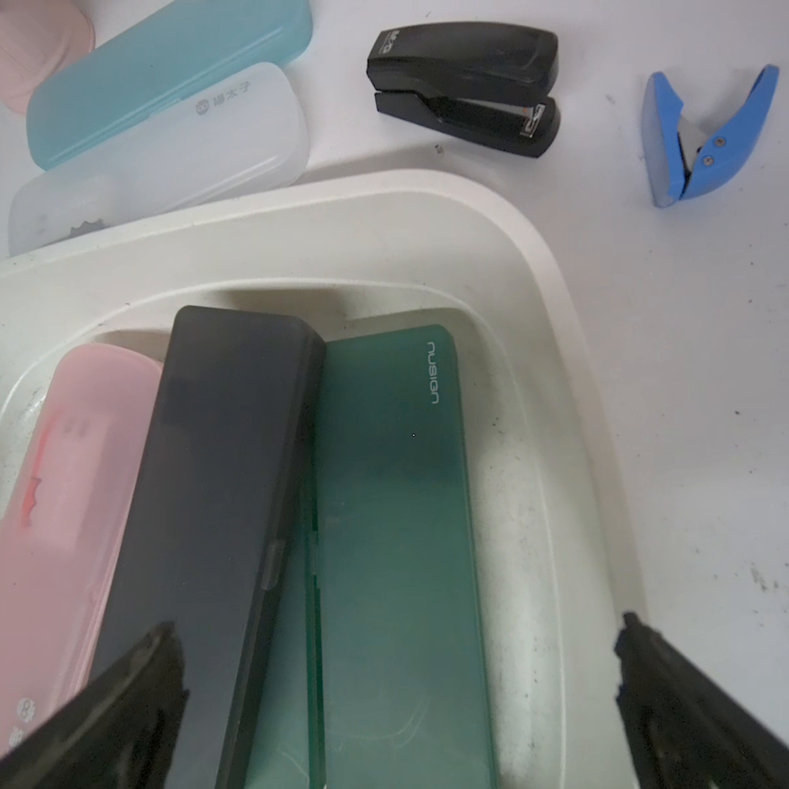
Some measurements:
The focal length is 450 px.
> Determine the displacement, expressed in the gripper frame, that brings the fingertips to the blue clip.
0.129 metres right, 0.080 metres up and 0.158 metres forward
> How far is the black stapler at 464,78 in front of your fingers, counting only the gripper's forward direction?
0.199 metres
> hmm, the black stapler at 464,78... left of my hand or right?
right
> In the camera on the hand, the black stapler at 464,78 is how much up or down from the gripper center line?
0.120 metres up
